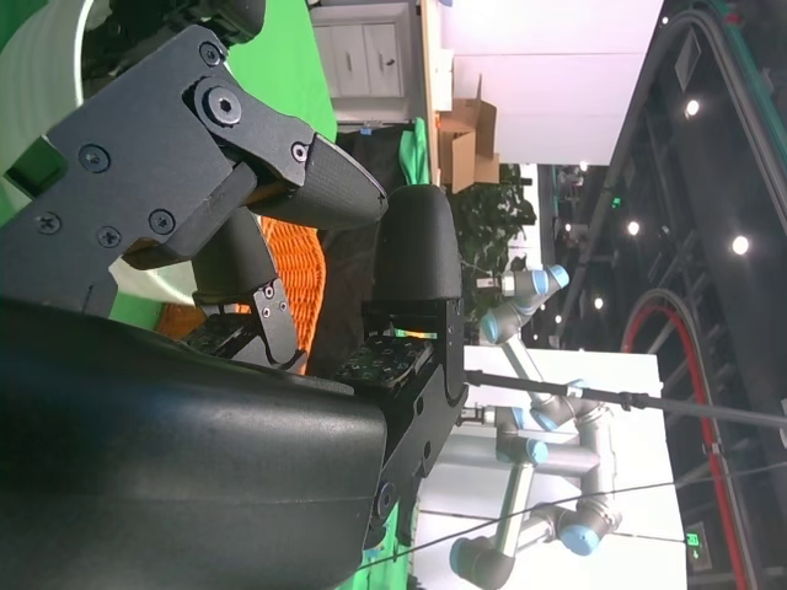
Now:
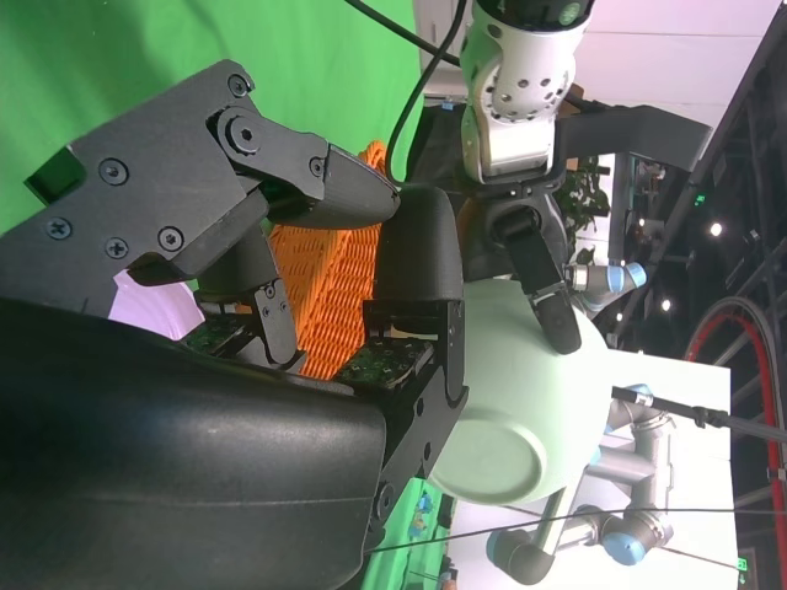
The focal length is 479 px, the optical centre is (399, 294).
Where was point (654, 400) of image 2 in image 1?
[584, 391]
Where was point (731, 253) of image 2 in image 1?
[649, 249]
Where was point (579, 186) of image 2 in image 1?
[506, 198]
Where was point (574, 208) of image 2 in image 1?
[503, 219]
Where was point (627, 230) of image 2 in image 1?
[556, 236]
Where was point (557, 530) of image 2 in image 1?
[515, 530]
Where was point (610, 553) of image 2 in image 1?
[568, 546]
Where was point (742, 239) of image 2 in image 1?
[656, 235]
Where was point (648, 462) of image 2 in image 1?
[593, 453]
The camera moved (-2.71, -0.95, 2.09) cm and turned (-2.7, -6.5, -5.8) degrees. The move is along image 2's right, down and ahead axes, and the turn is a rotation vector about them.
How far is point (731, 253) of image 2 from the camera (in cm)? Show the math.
In image 1: (649, 249)
Lens distortion: small
Without the rotation = (649, 249) rotated by (2.7, 6.5, 5.8) degrees = (729, 253)
Disparity in x = 729 - 731 = -2 px, too small to triangulate
Estimated depth ≈ 446.7 cm
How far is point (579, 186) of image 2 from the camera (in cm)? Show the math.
In image 1: (506, 198)
Lens distortion: small
Without the rotation = (506, 198) rotated by (2.7, 6.5, 5.8) degrees = (577, 185)
Disparity in x = 577 - 579 = -2 px, too small to triangulate
Estimated depth ≈ 466.1 cm
